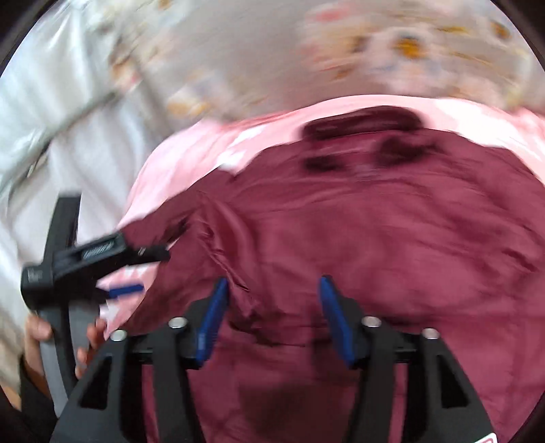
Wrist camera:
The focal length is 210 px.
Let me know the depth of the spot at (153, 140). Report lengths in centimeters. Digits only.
69.4
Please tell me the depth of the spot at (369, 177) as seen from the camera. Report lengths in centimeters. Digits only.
24.7
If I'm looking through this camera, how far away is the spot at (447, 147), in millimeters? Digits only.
204
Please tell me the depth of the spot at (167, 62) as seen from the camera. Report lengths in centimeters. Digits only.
45.3
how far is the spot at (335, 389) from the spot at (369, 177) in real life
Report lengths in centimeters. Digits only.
23.8
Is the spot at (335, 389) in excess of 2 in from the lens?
Yes.
